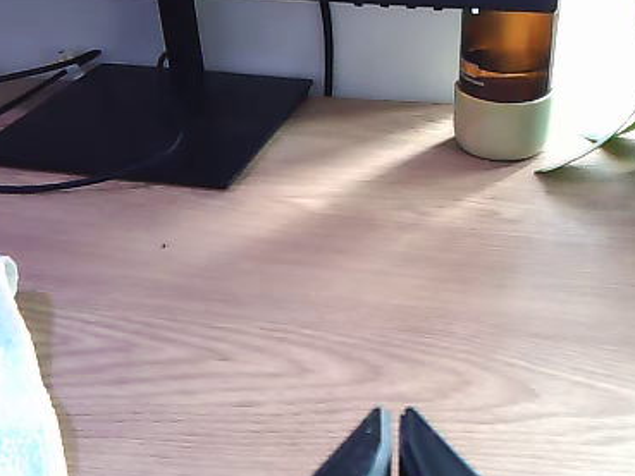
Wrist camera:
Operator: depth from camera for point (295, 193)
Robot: 47.3 centimetres.
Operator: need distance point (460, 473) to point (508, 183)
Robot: 38.9 centimetres.
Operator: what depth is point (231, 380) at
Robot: 33.0 centimetres.
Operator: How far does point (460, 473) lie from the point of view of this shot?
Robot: 10.3 centimetres.
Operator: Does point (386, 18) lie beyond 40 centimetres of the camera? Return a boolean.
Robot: True
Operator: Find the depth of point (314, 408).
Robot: 31.2 centimetres.
